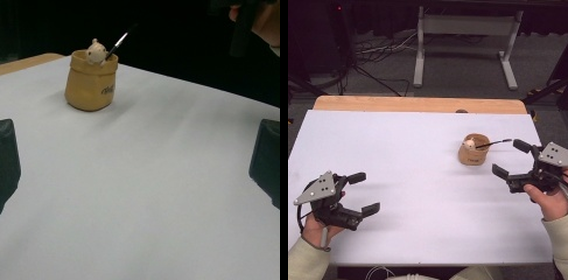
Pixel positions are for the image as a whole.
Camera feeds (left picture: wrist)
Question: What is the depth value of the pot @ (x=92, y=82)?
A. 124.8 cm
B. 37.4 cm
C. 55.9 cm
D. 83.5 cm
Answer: B.

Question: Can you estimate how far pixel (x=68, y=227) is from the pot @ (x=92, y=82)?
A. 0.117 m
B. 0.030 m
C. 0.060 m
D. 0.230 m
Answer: D.

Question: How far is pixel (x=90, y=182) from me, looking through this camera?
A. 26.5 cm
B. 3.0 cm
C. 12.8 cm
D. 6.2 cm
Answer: A.

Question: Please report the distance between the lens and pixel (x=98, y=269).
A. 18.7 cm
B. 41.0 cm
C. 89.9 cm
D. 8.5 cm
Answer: A.

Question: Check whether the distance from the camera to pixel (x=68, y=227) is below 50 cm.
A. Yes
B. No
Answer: A.

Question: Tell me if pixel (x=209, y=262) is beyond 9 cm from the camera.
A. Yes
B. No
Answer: A.

